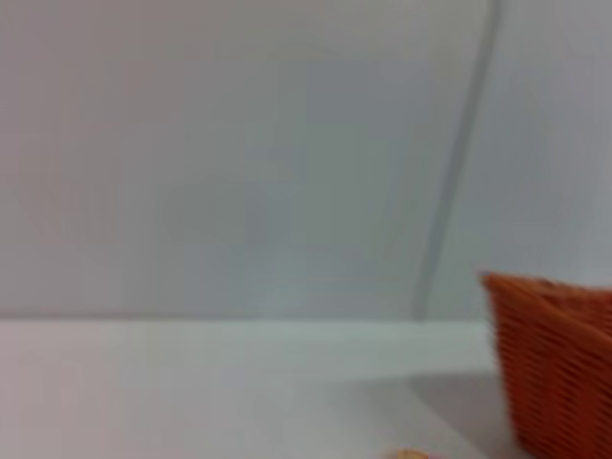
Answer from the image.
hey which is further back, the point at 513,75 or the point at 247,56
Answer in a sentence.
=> The point at 513,75 is farther.
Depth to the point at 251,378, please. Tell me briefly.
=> 12.8 inches or so.
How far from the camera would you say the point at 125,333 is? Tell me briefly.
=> Maybe 13.7 inches.
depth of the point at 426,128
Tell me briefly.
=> Maybe 15.6 inches.
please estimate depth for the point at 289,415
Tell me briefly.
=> 11.7 inches.
